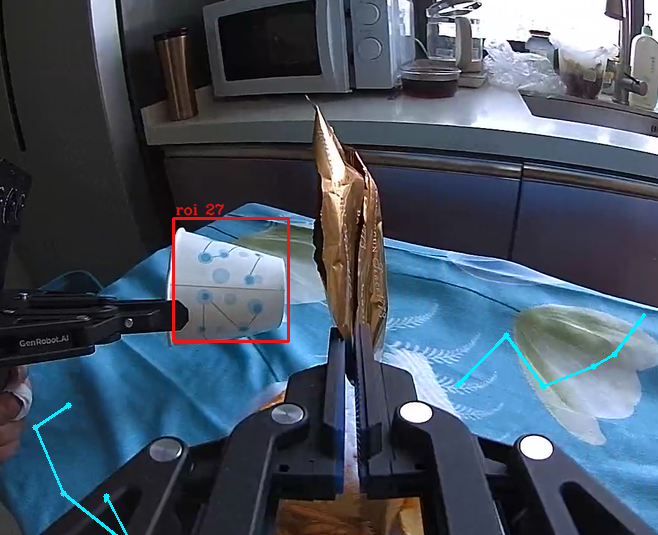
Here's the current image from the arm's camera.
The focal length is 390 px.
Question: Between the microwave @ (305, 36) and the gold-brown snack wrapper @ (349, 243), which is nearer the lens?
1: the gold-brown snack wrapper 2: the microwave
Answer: 1: the gold-brown snack wrapper

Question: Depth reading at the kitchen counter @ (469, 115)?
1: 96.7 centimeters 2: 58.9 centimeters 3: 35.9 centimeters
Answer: 2: 58.9 centimeters

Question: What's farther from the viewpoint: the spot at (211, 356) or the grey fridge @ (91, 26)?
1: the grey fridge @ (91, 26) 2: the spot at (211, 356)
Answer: 1: the grey fridge @ (91, 26)

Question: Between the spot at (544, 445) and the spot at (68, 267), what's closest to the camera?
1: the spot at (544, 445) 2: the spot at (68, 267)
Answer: 1: the spot at (544, 445)

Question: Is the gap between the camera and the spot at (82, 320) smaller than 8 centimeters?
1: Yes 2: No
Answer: 2: No

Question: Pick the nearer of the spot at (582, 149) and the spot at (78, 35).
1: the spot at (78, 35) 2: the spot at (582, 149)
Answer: 2: the spot at (582, 149)

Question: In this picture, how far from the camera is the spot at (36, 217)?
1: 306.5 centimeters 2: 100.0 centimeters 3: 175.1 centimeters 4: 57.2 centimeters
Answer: 2: 100.0 centimeters

